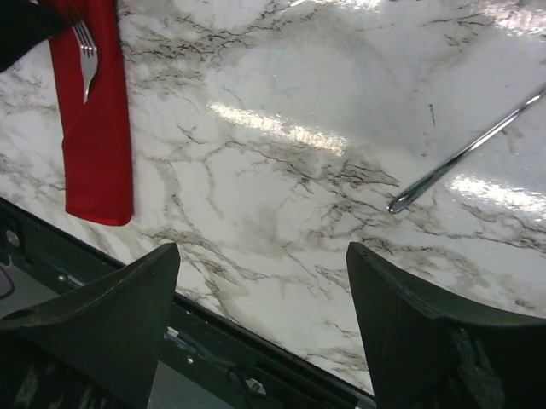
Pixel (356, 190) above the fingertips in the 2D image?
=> Yes.
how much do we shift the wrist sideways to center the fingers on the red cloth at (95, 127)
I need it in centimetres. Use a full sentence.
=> The lateral shift required before the jaws line up with the red cloth at (95, 127) is 15.6 cm left.
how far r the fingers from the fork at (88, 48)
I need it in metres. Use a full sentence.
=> The Euclidean distance from the gripper fingertips to the fork at (88, 48) is 0.247 m.
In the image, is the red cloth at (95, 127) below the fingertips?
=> No.
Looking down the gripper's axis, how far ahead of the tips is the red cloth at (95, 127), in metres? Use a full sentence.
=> Counting only the direction the gripper points, the red cloth at (95, 127) is ahead of the jaw tips by 0.170 m.
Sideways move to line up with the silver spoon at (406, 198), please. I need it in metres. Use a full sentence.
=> The side-to-side move that centers the gripper on the silver spoon at (406, 198) is 0.094 m right.
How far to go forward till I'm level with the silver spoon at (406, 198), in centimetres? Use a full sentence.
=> For the fingertips to be even with the silver spoon at (406, 198), the arm must advance 6.6 cm.
